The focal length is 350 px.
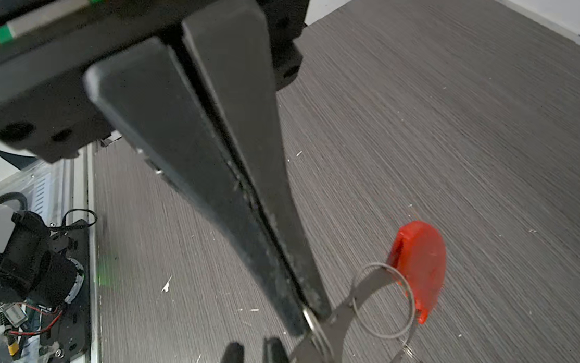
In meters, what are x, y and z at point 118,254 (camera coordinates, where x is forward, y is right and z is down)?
(0.498, -0.253, 0.098)

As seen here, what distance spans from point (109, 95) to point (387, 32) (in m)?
0.592

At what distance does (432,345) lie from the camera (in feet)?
1.148

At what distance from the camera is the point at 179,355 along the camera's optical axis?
0.403m

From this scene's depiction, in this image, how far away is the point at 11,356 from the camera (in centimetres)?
42.8

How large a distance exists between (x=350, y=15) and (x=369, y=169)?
1.054ft

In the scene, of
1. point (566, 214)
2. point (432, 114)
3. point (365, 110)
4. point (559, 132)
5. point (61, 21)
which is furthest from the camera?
point (365, 110)

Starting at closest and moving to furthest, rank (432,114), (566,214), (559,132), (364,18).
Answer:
(566,214), (559,132), (432,114), (364,18)

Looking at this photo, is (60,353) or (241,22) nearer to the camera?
(241,22)

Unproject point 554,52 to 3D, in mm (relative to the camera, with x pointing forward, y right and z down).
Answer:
(477, 339, -158)

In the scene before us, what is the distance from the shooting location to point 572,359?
32.2 centimetres

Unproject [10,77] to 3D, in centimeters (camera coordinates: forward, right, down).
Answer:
(7.0, -6.2, -2.1)

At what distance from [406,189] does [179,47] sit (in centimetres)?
39.1

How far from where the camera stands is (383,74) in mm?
539

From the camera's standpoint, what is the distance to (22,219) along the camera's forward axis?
0.397m

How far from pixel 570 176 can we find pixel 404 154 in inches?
6.41

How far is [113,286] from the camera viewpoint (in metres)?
0.474

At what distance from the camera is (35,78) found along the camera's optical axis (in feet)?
0.232

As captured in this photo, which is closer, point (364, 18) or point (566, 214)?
point (566, 214)

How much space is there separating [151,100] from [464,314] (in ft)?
1.199

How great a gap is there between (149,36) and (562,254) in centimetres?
41.4

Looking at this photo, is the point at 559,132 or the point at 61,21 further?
the point at 559,132

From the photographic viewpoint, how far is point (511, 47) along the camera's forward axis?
1.639 feet
